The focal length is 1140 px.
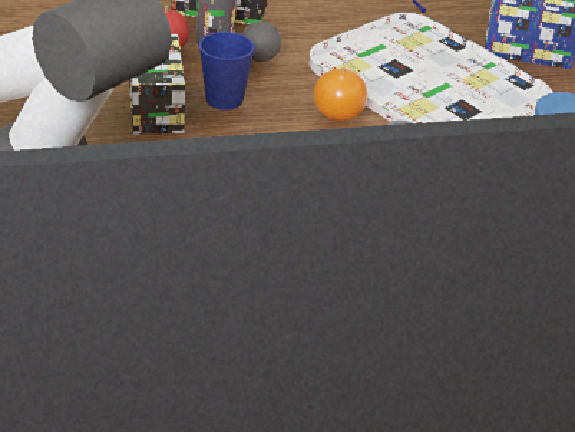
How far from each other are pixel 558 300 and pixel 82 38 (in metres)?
0.485

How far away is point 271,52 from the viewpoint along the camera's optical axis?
1.569 m

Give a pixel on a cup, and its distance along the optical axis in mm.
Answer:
[225, 68], 1446 mm

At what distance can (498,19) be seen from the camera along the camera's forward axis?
5.302ft

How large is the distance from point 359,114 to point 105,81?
0.584m

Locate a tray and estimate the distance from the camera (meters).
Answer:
(428, 72), 1.601 meters

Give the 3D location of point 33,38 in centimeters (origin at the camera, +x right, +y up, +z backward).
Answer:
(-21.7, 15.2, -97.9)

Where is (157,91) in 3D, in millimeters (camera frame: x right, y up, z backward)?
(-160, 153, -1403)

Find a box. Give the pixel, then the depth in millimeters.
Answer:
[537, 15], 1599 millimeters

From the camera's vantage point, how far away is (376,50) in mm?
1638

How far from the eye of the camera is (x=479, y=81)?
1592mm

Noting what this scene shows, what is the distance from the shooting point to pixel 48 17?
37.43 inches

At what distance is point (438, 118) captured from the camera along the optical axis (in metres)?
1.510

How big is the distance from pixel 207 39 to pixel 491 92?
0.403 meters

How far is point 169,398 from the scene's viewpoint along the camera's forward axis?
101.1cm

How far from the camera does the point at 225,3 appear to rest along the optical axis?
1.557 m
